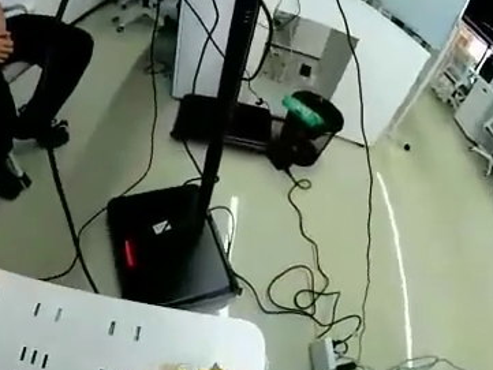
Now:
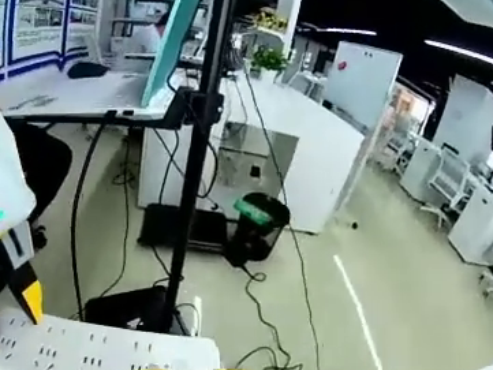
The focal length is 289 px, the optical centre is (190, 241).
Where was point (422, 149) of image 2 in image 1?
[480, 89]
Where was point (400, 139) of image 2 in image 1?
[458, 72]
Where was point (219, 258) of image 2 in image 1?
[261, 158]
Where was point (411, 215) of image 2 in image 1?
[463, 152]
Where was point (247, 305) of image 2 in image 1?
[289, 214]
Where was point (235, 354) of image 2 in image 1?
[269, 271]
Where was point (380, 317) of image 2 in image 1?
[423, 254]
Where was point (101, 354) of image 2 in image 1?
[49, 341]
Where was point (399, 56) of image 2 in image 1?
out of view
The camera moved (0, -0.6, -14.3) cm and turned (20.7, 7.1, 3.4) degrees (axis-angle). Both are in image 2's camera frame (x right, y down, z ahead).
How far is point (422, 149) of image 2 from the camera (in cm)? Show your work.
Same point in image 1: (480, 89)
Lens distortion: too large to triangulate
Depth by eye: about 259.2 cm
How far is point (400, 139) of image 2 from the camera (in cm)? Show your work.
Same point in image 1: (458, 72)
Lens distortion: too large to triangulate
Depth by eye: about 314.0 cm
